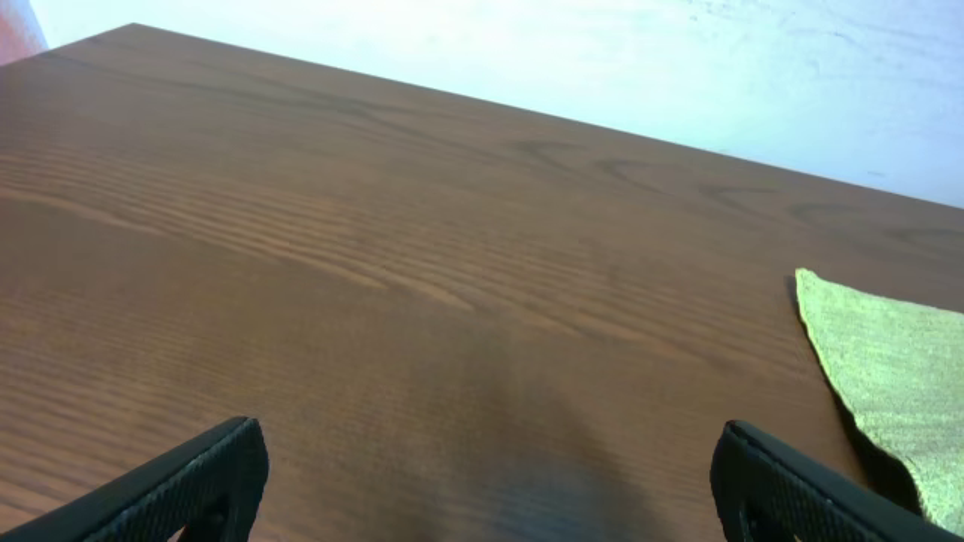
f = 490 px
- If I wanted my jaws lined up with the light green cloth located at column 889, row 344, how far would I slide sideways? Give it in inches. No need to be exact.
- About 12in to the right.
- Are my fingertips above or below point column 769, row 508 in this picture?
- The fingertips appear above point column 769, row 508 in the picture.
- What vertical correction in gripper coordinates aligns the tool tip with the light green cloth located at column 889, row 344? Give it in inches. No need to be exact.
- It's 5in down in the gripper's frame.
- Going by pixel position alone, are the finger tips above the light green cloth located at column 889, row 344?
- No.
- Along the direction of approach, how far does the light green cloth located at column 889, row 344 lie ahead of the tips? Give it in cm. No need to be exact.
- 24cm in the pointing direction.
